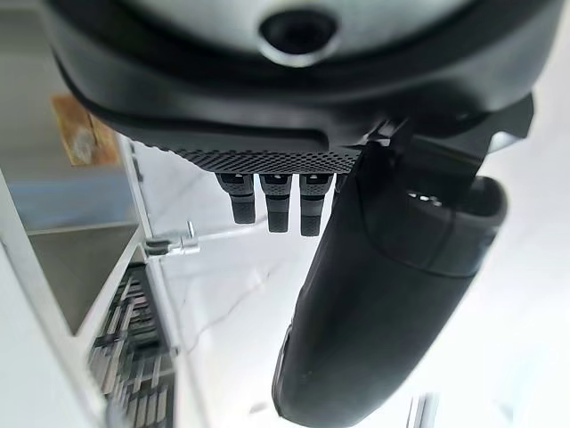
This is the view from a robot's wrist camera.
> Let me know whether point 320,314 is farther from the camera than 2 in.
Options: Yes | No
Yes
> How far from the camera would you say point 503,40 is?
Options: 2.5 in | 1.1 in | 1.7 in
1.7 in
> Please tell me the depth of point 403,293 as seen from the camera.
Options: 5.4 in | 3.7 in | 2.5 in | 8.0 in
2.5 in
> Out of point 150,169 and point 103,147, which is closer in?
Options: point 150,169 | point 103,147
point 103,147
